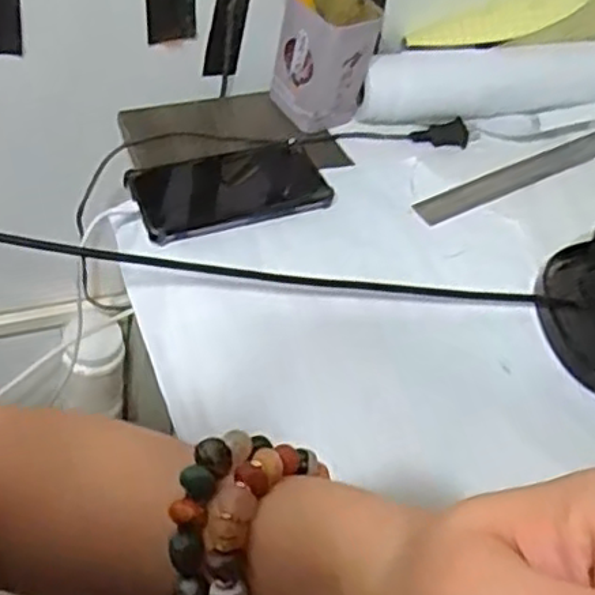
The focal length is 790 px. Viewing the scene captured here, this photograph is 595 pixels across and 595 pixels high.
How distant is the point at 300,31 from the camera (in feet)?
2.235

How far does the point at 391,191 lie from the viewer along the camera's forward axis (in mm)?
704

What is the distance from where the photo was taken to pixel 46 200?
782mm

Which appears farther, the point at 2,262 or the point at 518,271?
the point at 2,262

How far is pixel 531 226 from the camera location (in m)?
0.719

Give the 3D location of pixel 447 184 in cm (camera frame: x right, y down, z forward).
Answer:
(13.2, -10.3, 73.1)

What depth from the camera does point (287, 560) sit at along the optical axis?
25.7 cm

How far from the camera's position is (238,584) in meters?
0.268

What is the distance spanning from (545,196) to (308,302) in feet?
0.869

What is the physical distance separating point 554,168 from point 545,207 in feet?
0.175

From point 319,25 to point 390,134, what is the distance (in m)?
0.138

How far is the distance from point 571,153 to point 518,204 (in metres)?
0.094

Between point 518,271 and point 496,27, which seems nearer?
point 518,271

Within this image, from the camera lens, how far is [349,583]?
242 millimetres

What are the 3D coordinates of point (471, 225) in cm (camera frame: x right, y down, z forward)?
(14.7, -6.4, 70.5)

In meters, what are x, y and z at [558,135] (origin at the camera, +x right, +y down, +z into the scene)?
(0.246, -0.156, 0.788)

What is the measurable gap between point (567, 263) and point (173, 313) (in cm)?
32.5

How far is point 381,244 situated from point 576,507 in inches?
18.58

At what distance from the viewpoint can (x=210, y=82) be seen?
759 millimetres

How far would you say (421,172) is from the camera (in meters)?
0.732
